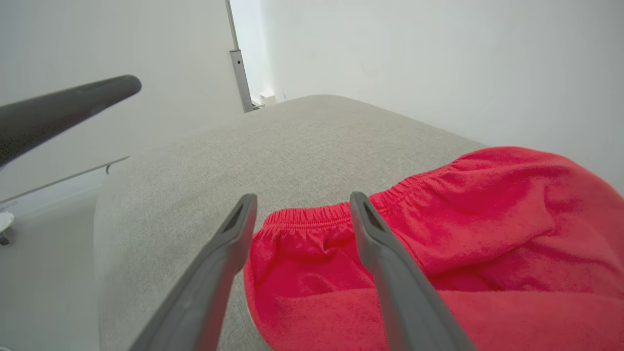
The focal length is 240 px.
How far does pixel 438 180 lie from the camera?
18.5 cm

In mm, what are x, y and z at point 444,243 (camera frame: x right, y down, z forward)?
(91, 34, 163)

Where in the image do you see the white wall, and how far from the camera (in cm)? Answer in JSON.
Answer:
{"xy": [438, 58], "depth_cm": 49.2}

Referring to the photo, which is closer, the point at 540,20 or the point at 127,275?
the point at 127,275

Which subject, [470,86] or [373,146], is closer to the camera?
[373,146]

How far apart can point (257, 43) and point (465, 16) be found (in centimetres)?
88.8

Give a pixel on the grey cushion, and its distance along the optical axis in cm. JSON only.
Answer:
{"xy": [302, 146], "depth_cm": 34.5}

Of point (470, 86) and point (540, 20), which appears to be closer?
point (540, 20)

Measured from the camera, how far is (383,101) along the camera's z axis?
2.116ft

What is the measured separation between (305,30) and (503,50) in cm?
59.3

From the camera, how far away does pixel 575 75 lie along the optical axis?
1.102 feet

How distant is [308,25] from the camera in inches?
30.00

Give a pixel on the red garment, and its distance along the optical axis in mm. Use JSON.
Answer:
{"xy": [487, 234], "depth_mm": 160}

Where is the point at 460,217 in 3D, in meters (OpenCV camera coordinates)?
(0.109, 0.018, 0.173)

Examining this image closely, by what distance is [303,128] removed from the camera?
39.7 cm

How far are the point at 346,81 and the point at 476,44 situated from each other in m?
0.362

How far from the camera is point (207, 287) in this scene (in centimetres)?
6.8

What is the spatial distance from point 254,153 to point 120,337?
253 mm

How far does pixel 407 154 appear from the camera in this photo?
0.949 feet

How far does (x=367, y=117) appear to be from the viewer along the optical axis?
1.319 feet
